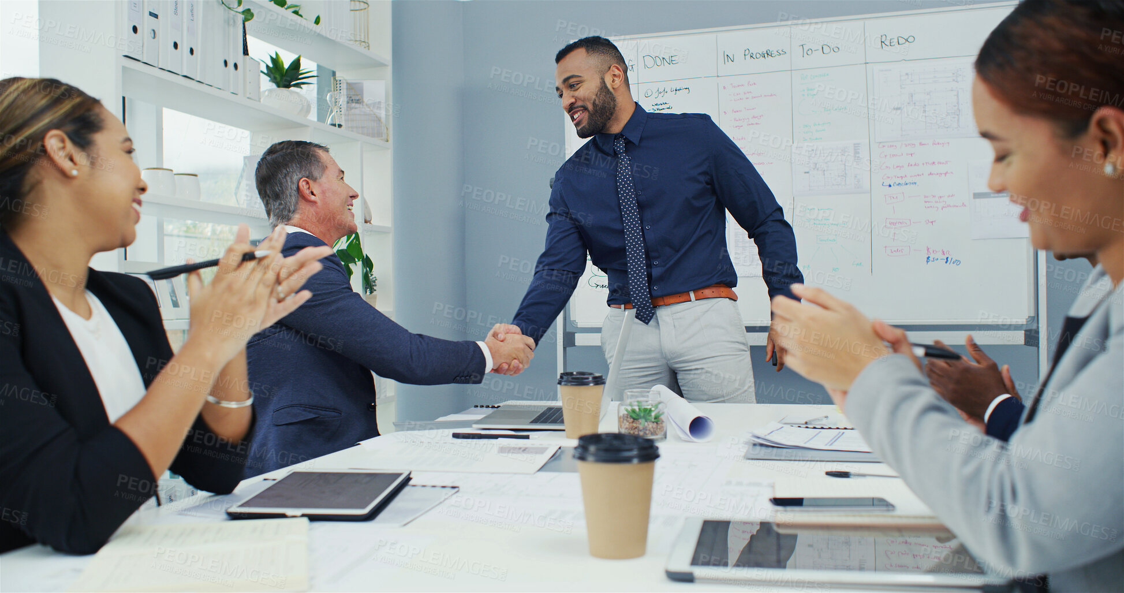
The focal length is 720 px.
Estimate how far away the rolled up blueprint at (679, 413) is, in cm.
132.6
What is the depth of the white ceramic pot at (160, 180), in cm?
224.6
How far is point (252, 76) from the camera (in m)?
2.650
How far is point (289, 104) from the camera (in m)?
2.846
